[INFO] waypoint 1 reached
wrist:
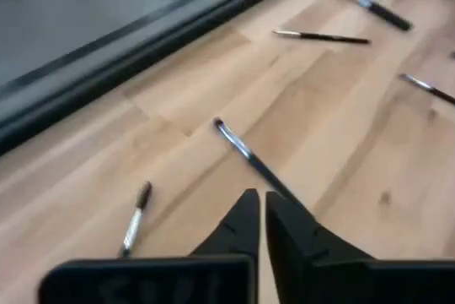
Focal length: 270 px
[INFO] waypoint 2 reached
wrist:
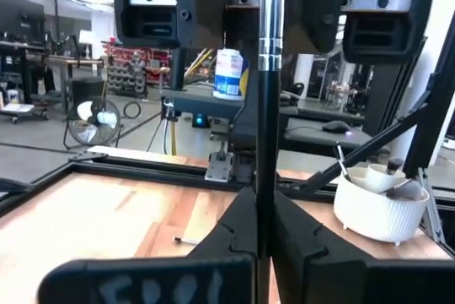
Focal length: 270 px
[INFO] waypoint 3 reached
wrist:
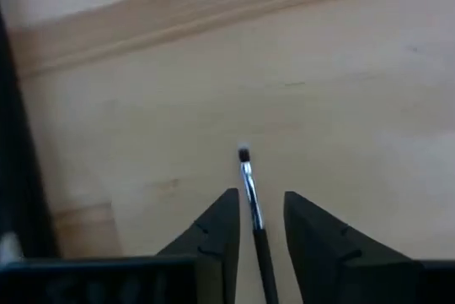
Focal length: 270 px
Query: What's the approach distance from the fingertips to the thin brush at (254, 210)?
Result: ~0.8 in
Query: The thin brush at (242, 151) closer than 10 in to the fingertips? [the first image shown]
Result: yep
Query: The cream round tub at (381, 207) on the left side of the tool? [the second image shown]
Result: nope
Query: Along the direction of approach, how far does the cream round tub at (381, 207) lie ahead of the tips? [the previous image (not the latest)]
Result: ~11.2 in
